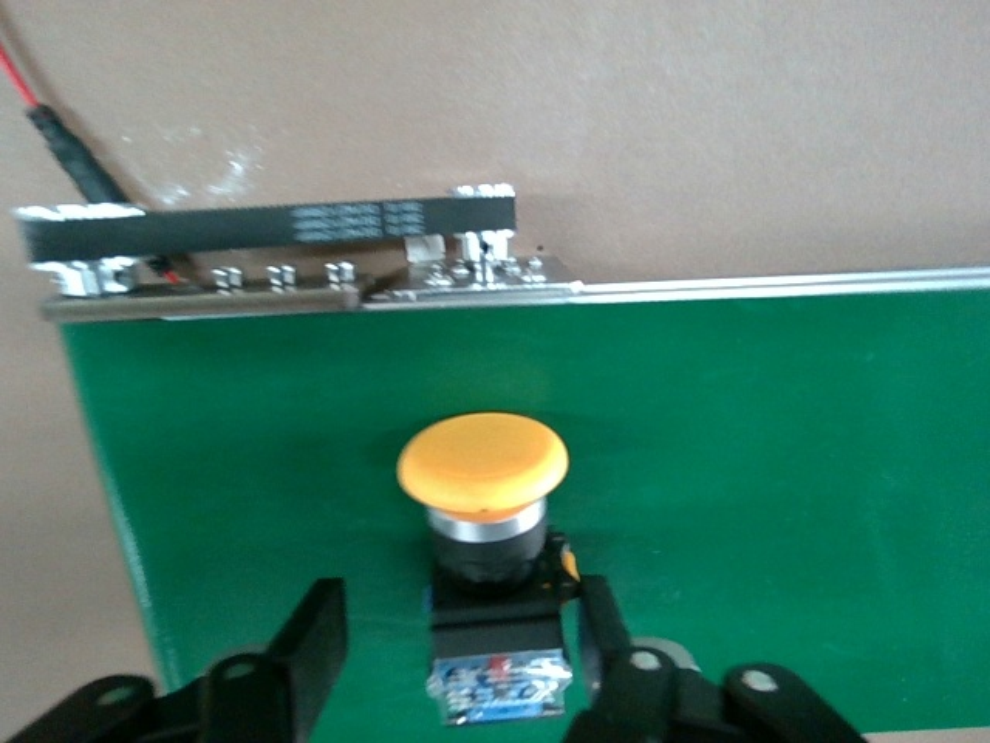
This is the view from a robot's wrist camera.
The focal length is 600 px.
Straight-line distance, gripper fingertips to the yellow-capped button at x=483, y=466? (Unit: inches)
roughly 1.8 inches

